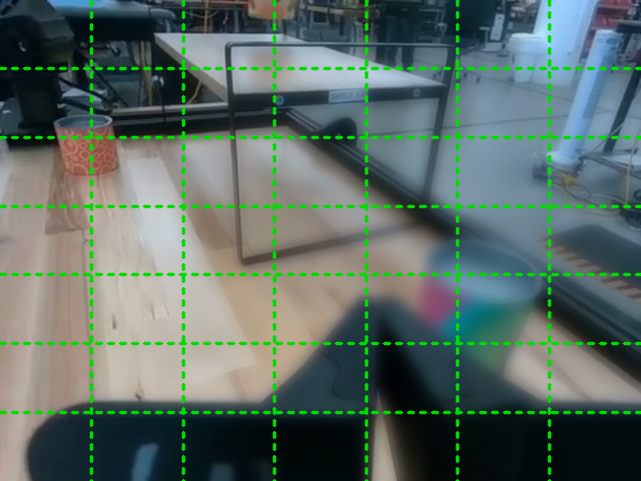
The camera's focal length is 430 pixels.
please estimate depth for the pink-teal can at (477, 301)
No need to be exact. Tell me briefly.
It's roughly 0.2 m from the lens.
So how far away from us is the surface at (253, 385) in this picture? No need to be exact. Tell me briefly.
0.3 m, roughly.
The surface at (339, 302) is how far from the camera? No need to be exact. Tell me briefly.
Looks like 0.3 m.
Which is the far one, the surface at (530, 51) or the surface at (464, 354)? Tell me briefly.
The surface at (530, 51) is further.
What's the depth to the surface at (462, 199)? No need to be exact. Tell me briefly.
Looks like 2.5 m.
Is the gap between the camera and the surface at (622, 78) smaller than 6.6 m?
Yes
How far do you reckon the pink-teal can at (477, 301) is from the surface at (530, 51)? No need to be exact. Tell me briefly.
Somewhere around 4.3 m.
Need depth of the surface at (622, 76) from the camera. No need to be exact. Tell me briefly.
The depth is 3.2 m.
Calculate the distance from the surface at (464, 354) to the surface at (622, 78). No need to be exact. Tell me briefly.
That's roughly 4.1 m.
